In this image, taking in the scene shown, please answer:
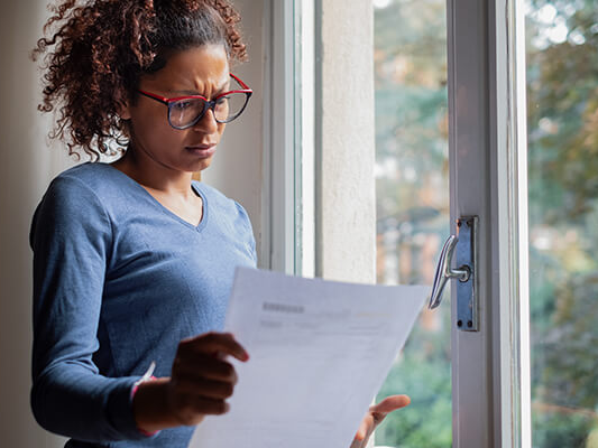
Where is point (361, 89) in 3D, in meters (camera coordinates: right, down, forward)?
(0.15, -0.31, 1.46)

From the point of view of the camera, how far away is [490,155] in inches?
40.9

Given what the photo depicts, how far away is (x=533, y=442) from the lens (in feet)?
3.28

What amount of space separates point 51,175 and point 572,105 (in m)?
0.92

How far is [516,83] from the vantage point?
3.37ft

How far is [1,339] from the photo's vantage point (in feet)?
3.61

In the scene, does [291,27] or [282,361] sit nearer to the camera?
[282,361]

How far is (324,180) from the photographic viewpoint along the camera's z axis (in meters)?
1.55

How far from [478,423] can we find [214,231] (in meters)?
0.53

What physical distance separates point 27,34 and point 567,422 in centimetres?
113

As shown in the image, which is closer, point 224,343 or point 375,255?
point 224,343

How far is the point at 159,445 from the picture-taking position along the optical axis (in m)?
0.86

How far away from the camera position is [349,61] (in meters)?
1.50

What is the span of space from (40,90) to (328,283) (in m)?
0.84

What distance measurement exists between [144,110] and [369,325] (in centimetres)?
51

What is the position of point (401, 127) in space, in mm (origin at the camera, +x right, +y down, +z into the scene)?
(214, -203, 1318)

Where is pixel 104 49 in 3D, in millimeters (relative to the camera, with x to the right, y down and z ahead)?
(-290, -261, 950)

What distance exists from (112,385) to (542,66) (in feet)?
2.61

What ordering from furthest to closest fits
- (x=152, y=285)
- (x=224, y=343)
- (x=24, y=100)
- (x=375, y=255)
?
(x=375, y=255) → (x=24, y=100) → (x=152, y=285) → (x=224, y=343)

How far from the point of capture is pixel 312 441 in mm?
716

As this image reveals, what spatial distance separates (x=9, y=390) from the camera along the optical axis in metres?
1.10

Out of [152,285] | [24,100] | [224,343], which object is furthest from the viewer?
[24,100]
